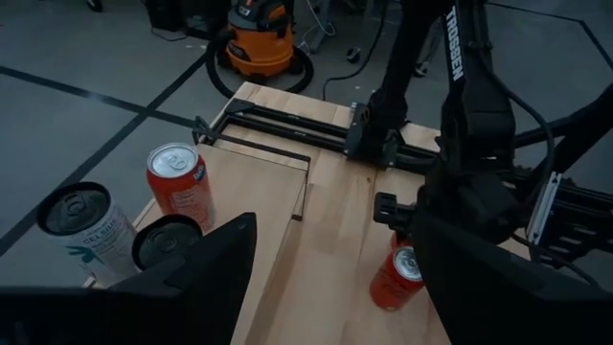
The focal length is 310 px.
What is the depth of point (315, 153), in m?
0.754
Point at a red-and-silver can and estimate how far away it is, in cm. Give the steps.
Location: (397, 283)
Opposite edges: (383, 264), (412, 294)
Span in pixels = √((412 − 383)² + (294 − 264)²) = 42 px
Real span ≈ 5.9 cm
Depth = focal length × real span / span in pixels = 310 × 5.9 / 42 = 43.5 cm
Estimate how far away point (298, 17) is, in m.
3.055
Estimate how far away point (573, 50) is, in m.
3.350
